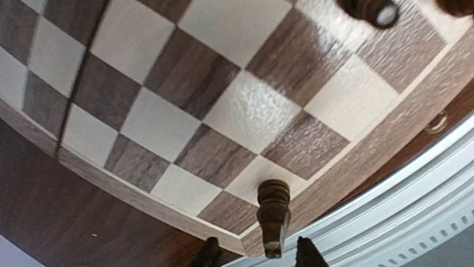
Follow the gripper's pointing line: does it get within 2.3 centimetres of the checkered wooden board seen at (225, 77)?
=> No.
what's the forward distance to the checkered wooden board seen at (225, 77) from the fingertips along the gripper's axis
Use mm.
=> Approx. 41 millimetres.
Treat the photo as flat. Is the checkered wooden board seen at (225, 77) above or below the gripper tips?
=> Above.
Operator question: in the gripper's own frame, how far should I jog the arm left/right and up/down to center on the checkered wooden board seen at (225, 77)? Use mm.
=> Left 14 millimetres; up 49 millimetres.
